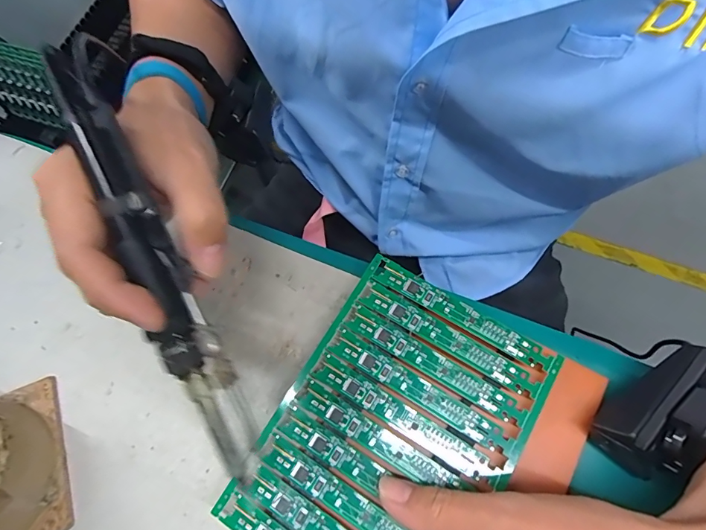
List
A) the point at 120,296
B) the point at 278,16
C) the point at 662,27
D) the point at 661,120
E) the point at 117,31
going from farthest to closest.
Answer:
the point at 117,31
the point at 278,16
the point at 661,120
the point at 662,27
the point at 120,296

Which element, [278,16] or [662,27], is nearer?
[662,27]

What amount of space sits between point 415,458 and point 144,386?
0.543 feet

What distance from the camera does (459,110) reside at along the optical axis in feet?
0.952

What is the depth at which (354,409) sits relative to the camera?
23.2cm

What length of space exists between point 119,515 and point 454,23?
0.314 metres

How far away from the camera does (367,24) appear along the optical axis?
259 mm

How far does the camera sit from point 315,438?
228 mm

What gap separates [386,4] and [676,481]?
0.975 ft

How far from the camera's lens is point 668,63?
213 mm

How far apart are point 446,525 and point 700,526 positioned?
3.75 inches

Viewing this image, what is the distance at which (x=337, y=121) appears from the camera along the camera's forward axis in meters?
0.360

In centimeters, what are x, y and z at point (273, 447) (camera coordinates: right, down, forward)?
(-4.3, 9.8, 22.7)

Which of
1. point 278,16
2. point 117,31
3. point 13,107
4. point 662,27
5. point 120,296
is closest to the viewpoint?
point 120,296

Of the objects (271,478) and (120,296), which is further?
(271,478)

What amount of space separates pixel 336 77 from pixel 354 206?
0.156 m

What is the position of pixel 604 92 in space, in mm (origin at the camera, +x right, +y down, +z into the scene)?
(141, -97, 237)

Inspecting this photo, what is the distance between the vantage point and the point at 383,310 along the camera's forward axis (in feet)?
0.822

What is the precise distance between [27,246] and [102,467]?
16.1cm

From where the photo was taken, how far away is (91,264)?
0.176m

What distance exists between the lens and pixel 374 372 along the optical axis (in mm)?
238

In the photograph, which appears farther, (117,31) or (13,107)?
(117,31)

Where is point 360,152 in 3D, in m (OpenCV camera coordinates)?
(0.006, -0.101, 0.377)
